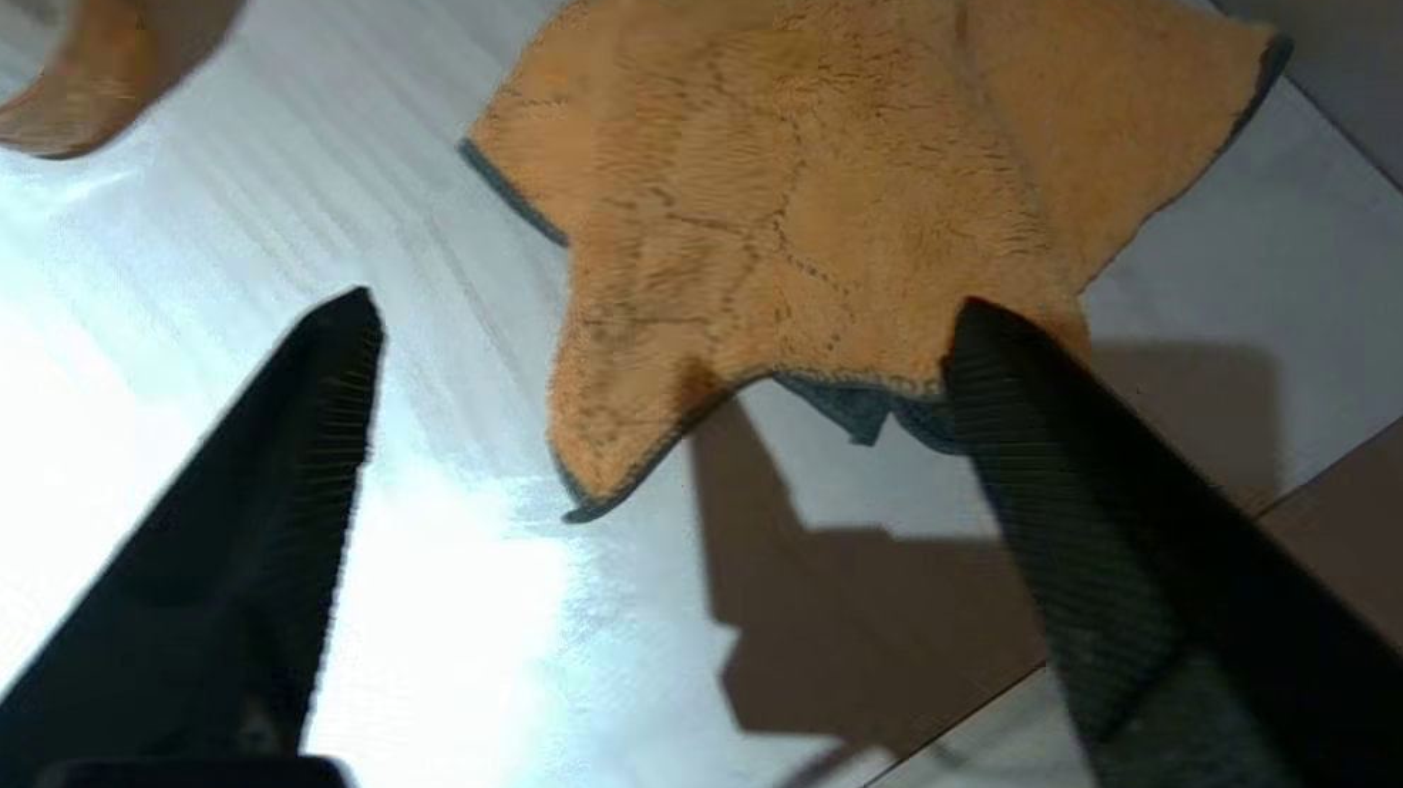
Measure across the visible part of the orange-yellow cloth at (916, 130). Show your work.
Physical span ≈ 17.9 cm
Endpoints: (569, 246), (1240, 23)
Span in pixels = √((1240 − 569)² + (246 − 23)²) = 707 px
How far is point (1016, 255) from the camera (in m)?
0.186
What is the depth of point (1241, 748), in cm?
6.8
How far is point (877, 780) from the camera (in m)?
0.228
